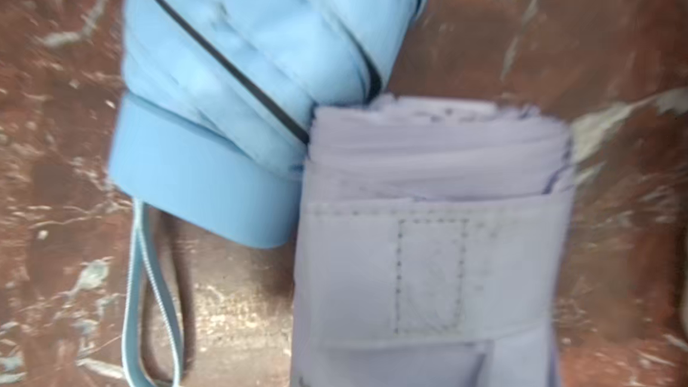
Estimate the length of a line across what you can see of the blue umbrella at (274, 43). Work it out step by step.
Actual span ~ 6.4 cm
Edges: (124, 29), (396, 56)
Span in pixels = sqrt((396 - 124)**2 + (56 - 29)**2) = 273 px
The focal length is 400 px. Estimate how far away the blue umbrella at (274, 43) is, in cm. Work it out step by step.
Distance from the camera = focal length * actual span / span in pixels = 400 * 6.4 / 273 = 9.4 cm
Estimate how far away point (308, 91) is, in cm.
9.3
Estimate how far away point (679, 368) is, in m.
0.13
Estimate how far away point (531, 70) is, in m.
0.12
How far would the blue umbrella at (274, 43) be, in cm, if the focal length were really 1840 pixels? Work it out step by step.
Distance from the camera = focal length * actual span / span in pixels = 1840 * 6.4 / 273 = 43.1 cm
